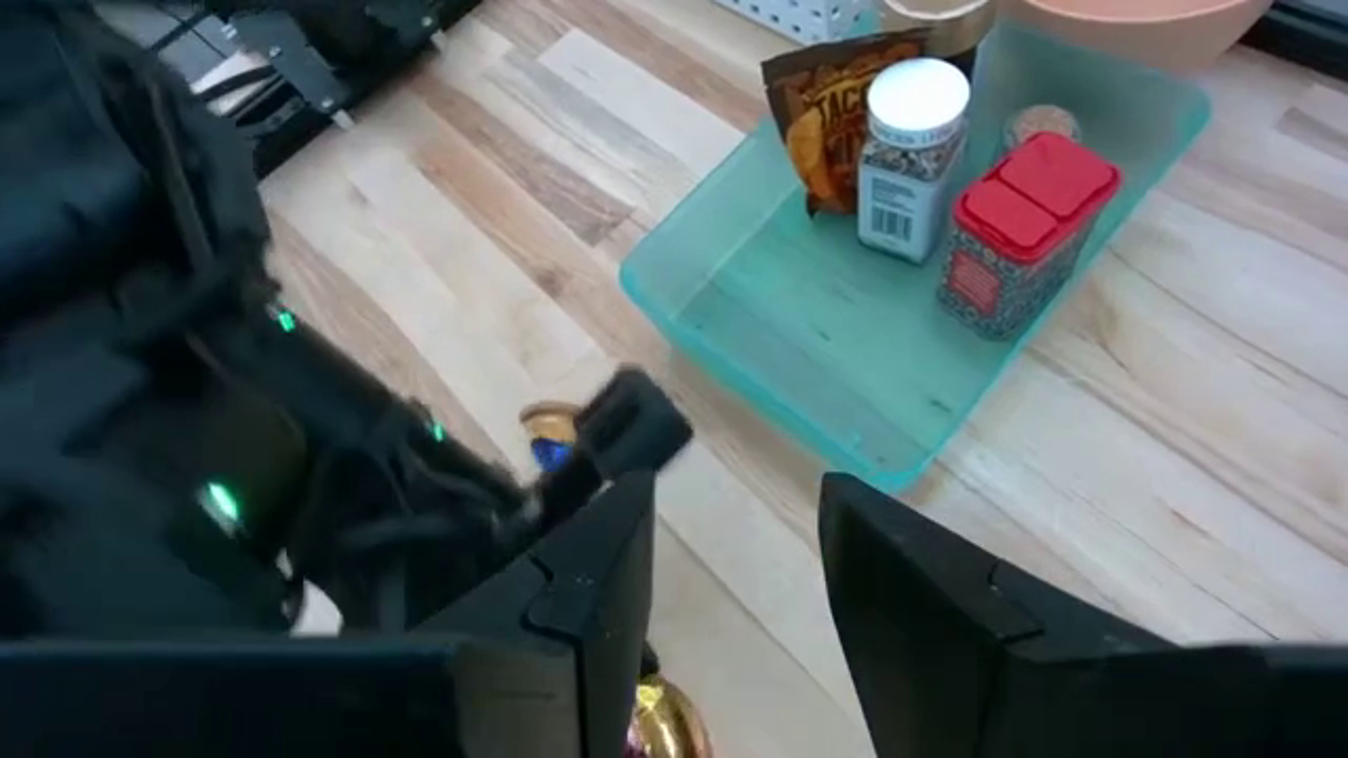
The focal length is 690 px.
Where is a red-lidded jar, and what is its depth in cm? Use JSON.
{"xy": [1026, 211], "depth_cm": 30.6}
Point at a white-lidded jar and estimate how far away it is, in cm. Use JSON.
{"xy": [919, 87], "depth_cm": 31.5}
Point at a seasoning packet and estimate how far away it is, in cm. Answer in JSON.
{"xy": [816, 76], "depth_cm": 33.5}
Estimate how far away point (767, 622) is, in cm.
34.1
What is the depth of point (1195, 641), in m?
0.299
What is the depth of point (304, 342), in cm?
20.9
